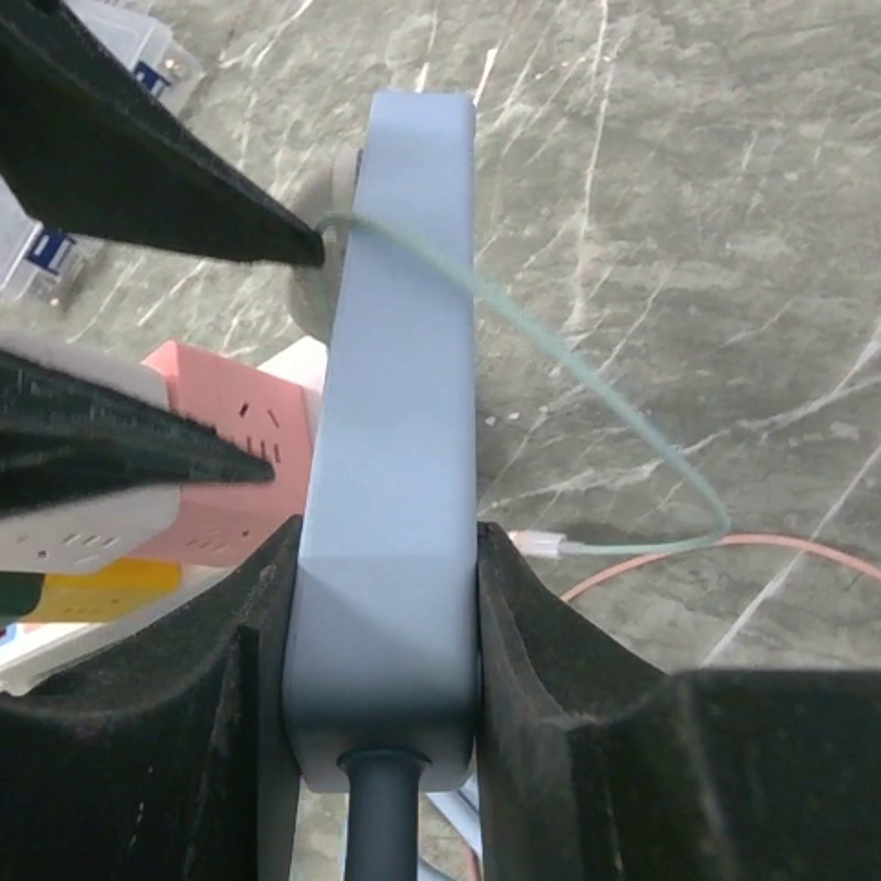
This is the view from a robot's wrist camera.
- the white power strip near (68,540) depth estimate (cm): 24.5
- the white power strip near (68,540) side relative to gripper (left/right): left
